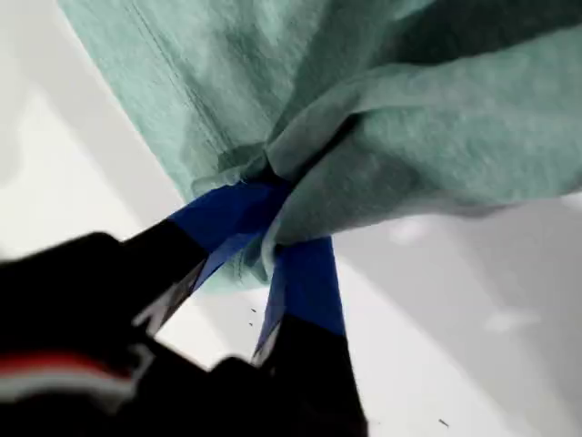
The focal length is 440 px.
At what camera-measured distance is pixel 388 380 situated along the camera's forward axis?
0.562 ft

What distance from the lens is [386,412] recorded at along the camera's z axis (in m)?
0.184

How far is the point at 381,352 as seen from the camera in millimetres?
165
